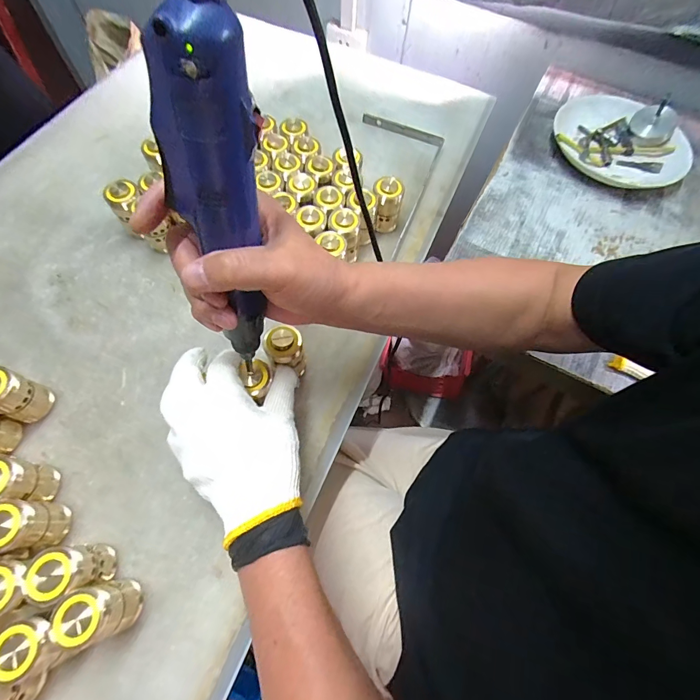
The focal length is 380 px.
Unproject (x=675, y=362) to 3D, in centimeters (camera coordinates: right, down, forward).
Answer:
(22.3, 0.8, 26.0)

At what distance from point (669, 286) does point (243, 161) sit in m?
0.302

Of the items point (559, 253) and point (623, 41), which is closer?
point (559, 253)

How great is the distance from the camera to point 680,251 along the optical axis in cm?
28.4

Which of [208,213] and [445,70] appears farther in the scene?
[445,70]

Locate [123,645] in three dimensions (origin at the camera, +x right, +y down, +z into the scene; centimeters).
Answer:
(-18.9, 24.7, 31.6)

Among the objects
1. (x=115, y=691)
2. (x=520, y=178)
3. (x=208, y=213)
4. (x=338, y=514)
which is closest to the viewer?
(x=208, y=213)

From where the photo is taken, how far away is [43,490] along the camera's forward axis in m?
0.352

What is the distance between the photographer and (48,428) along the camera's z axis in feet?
1.266

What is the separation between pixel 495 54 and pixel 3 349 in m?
0.897

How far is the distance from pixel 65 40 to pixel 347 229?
1.349 meters

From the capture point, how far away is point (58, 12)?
1058 mm

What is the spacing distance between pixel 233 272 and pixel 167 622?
12.30 inches

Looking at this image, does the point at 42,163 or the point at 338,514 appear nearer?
the point at 338,514

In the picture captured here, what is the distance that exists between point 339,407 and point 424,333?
129 mm

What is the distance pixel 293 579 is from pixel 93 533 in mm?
217

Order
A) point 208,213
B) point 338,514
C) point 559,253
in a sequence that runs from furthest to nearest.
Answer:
1. point 559,253
2. point 338,514
3. point 208,213

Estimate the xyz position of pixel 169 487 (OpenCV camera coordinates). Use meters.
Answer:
(-0.175, 0.134, 0.368)

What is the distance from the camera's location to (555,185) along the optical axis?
56.3 centimetres

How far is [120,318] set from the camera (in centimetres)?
44.1

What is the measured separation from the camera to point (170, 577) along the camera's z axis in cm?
33.7

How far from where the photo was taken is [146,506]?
360mm

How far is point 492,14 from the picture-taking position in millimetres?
628
